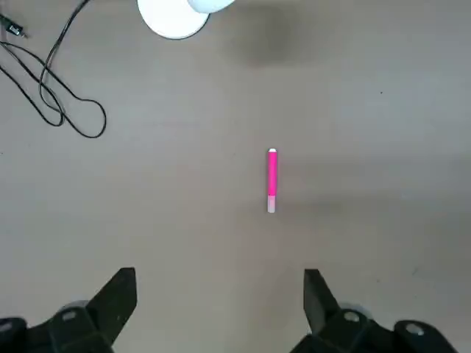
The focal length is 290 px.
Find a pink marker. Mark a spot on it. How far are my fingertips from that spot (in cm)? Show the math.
Where the fingertips would meet: pixel (221, 273), depth ≈ 15.6 cm
Pink marker: pixel (272, 152), depth ≈ 57.9 cm
Forward = object depth − fingertip depth = 57.9 − 15.6 = 42.3 cm
Right of the fingertips ≈ 8.1 cm
Down from the fingertips ≈ -10.7 cm
Straight-line distance = √(forward² + right² + down²) = √(42.3² + 8.1² + (-10.7)²) = 44.4 cm
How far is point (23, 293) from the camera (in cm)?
63.8
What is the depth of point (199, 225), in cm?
61.3
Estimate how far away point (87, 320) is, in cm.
9.5
